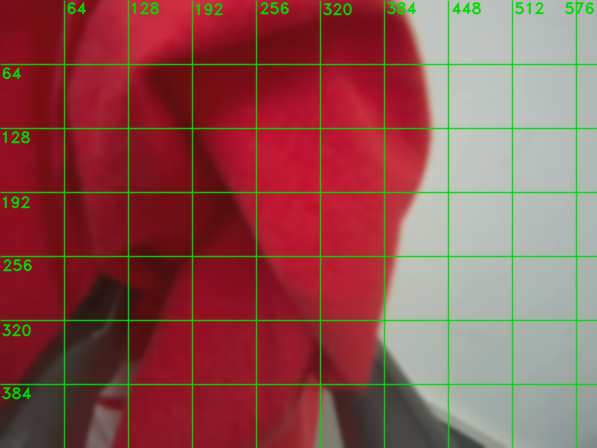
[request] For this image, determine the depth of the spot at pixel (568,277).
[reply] ~51.7 cm
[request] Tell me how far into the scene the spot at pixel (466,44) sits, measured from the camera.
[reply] ~50.2 cm
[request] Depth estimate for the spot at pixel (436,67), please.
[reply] ~52.1 cm
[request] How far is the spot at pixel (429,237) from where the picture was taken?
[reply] ~58.6 cm
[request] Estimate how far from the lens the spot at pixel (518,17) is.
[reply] ~47.1 cm
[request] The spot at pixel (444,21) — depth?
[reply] ~50.5 cm
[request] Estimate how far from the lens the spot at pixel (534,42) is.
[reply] ~47.0 cm
